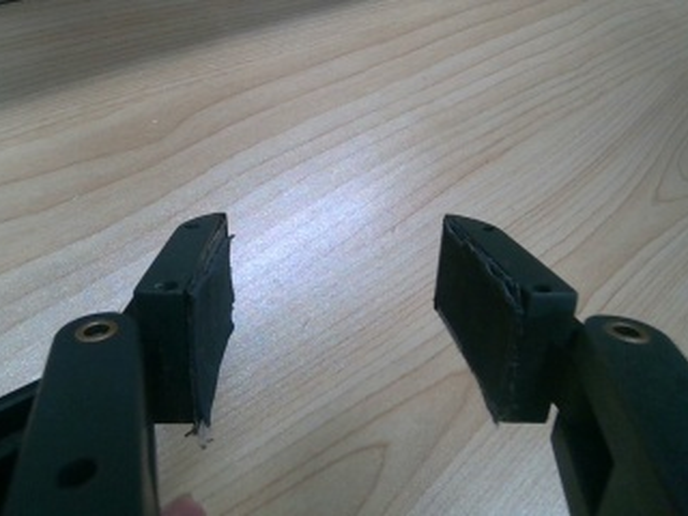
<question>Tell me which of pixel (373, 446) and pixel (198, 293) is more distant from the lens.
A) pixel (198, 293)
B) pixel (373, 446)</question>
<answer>B)</answer>
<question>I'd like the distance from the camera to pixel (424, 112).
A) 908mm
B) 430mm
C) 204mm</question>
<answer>C)</answer>
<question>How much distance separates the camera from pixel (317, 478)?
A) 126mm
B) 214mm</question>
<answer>A)</answer>
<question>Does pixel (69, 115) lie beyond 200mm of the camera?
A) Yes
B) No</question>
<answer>B)</answer>
